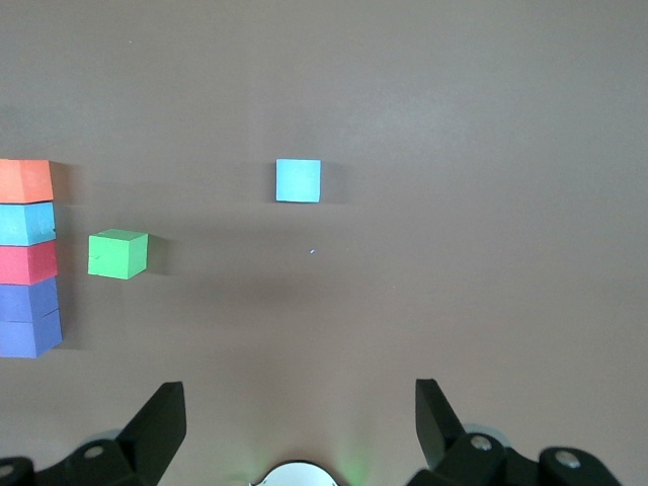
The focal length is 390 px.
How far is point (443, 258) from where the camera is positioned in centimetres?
63.0

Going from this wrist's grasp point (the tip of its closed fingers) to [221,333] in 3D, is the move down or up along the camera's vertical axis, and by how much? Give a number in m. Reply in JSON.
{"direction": "down", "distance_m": 0.091}

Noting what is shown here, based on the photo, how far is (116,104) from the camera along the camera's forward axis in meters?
0.590

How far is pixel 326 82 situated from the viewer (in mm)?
579

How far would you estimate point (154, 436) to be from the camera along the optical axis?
122 millimetres

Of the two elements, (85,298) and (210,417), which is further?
(210,417)

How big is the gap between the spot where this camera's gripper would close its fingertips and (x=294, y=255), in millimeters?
473

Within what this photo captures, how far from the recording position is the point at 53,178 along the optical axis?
0.614 meters

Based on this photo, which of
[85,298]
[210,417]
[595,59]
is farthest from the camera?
[210,417]

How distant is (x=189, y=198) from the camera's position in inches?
24.29

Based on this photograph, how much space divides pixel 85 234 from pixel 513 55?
2.352 feet

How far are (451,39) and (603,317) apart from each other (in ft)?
1.674

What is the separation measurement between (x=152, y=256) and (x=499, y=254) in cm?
56.2

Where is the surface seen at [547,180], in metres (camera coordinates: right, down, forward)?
(0.342, -0.099, 0.603)

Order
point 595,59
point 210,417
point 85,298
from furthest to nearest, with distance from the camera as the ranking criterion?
1. point 210,417
2. point 85,298
3. point 595,59

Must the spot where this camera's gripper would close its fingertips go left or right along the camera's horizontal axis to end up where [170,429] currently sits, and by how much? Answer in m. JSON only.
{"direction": "left", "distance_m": 0.043}

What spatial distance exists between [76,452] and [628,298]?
778mm

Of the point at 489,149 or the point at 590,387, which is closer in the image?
the point at 489,149

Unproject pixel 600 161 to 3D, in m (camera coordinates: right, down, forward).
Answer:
(0.421, -0.128, 0.596)

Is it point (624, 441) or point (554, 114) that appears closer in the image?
point (554, 114)

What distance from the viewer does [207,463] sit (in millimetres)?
715

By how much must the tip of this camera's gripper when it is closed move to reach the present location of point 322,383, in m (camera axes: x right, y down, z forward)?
(0.004, 0.181, 0.514)

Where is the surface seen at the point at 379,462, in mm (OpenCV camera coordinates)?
(96, 396, 708)

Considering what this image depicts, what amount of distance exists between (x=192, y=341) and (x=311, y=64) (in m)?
0.486

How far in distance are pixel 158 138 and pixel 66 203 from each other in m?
0.187

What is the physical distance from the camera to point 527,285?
2.088 feet

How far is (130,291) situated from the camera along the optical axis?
0.649m
